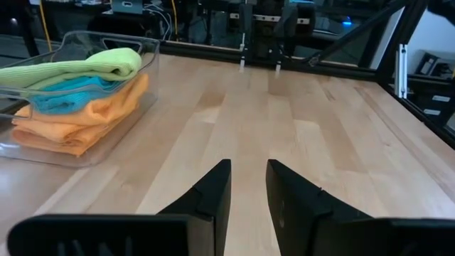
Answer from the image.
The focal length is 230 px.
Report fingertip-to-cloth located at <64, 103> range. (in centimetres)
roughly 26.9 centimeters
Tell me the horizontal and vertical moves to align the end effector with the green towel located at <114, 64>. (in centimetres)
left 15.3 centimeters, up 3.6 centimeters
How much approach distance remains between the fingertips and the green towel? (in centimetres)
roughly 19.7 centimeters
